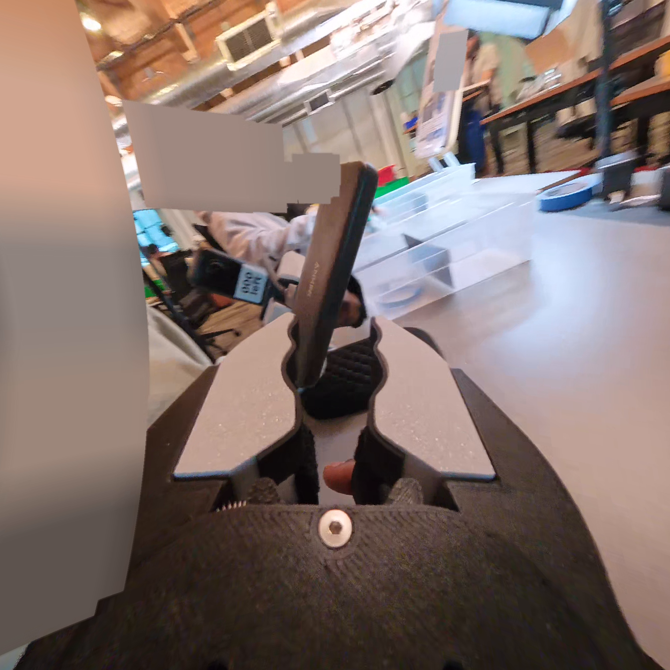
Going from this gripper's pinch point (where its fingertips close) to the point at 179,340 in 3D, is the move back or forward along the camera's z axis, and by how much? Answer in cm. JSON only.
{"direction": "forward", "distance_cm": 22.5}

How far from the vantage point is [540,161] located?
10.738 ft

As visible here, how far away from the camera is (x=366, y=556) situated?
47 mm

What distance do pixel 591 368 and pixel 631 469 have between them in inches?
3.87

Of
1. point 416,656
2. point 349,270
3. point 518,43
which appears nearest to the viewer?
point 416,656

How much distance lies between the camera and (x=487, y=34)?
331.8cm

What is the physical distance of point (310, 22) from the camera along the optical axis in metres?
3.462

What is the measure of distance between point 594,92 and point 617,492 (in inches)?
105.07

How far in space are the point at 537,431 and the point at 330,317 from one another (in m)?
0.203

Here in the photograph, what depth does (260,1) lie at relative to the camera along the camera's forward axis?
3.741m

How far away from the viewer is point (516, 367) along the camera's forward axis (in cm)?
28.7

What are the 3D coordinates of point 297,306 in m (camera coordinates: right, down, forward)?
(-0.022, -0.017, 0.166)

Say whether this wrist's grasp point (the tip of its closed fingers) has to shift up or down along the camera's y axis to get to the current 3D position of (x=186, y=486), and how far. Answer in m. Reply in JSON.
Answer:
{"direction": "down", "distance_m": 0.041}

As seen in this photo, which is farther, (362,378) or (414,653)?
(362,378)

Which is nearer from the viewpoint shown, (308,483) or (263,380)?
(263,380)

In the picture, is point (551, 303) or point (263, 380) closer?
point (263, 380)

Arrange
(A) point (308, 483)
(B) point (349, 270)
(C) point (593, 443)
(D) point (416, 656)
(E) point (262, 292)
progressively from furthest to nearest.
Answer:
(E) point (262, 292) > (A) point (308, 483) > (C) point (593, 443) > (B) point (349, 270) > (D) point (416, 656)

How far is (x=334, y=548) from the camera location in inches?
1.88

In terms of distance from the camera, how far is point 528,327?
329mm

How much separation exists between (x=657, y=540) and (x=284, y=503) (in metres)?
0.249

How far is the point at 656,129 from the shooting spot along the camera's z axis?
2176mm

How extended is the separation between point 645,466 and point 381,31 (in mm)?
7172

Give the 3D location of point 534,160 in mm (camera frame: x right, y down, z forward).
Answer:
(1897, -1658, 2673)

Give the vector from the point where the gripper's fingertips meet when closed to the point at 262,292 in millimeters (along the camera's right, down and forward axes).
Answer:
(-86, -42, 189)

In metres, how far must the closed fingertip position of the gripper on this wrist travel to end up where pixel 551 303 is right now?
0.338

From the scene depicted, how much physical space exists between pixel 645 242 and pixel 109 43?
526.7 centimetres

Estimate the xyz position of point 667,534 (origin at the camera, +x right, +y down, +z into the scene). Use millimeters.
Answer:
(182, 109, 154)
